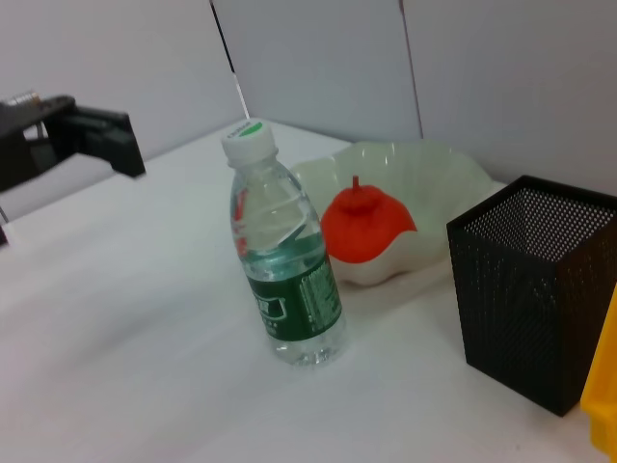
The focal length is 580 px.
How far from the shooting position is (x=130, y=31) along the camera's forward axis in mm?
844

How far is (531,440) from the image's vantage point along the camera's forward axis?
33.3 centimetres

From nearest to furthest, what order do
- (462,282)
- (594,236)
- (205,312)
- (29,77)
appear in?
(594,236), (462,282), (205,312), (29,77)

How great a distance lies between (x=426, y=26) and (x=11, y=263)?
0.547 metres

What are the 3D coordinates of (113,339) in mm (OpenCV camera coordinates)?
(-179, 94, 520)

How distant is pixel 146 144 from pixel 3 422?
1.749ft

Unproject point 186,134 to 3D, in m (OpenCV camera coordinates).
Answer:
(-0.206, -0.158, 0.940)

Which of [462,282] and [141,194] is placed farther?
[141,194]

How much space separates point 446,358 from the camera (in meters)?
0.402

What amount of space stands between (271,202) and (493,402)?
0.185m

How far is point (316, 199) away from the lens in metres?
0.592

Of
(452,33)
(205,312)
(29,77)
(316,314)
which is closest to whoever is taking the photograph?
(316,314)

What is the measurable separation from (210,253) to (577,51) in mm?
387

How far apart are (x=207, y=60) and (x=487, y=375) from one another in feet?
2.335

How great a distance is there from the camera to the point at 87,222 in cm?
75.9

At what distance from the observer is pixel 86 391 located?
0.466 metres

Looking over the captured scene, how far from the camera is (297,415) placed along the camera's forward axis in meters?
0.390

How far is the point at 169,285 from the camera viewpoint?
57.5 centimetres

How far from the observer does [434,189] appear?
560 mm

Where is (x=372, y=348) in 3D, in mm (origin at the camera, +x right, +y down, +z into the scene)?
(42, 85, 427)

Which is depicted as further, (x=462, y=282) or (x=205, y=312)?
(x=205, y=312)

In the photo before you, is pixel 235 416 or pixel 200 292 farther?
pixel 200 292

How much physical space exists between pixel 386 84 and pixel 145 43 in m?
0.389
